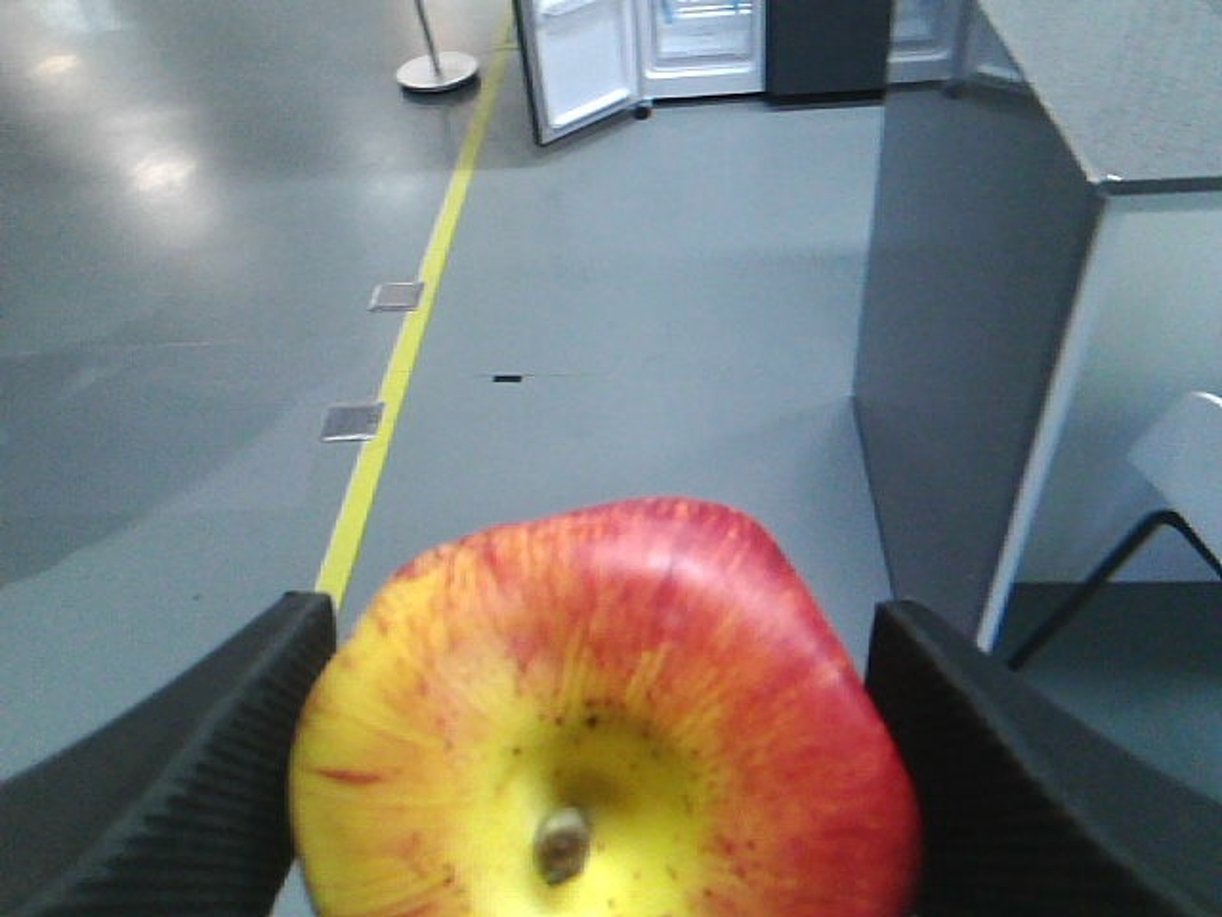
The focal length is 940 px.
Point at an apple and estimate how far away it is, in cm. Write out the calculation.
Location: (592, 711)
Edges: (306, 706), (873, 706)
Size in pixels = 873 - 306 = 567 px
Actual size ≈ 6.1 cm
Depth = focal length * actual size / size in pixels = 940 * 6.1 / 567 = 10.1 cm
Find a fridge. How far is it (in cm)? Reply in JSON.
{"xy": [600, 58], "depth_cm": 265.9}
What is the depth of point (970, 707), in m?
0.091
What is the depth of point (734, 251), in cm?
230.1
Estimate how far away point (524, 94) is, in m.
3.068
